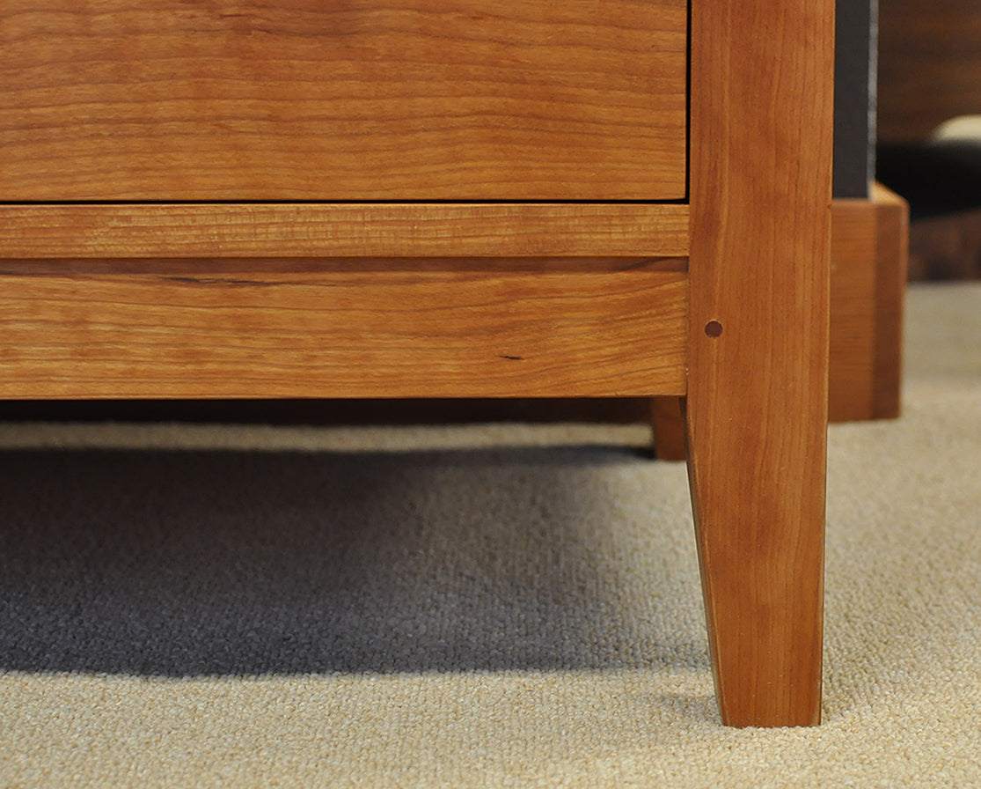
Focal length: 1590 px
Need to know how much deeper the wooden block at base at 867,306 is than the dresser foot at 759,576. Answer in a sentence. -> Compared with the dresser foot at 759,576, the wooden block at base at 867,306 is farther from the lens by 32.3 cm.
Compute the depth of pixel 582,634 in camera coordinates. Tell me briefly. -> Pixel 582,634 appears at a camera distance of 56.7 cm.
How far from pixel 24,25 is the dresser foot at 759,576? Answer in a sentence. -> The direct distance between the dresser foot at 759,576 and pixel 24,25 works out to 28.3 cm.
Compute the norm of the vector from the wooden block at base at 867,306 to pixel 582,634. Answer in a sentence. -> The estimated distance from pixel 582,634 to the wooden block at base at 867,306 is 33.3 cm.
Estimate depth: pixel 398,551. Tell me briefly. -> Pixel 398,551 is at a depth of 64.2 cm.
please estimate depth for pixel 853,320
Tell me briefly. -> The distance from the camera to pixel 853,320 is 82.6 cm.
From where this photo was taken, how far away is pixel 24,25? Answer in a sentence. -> From the viewpoint of this photo, pixel 24,25 is 48.0 cm away.
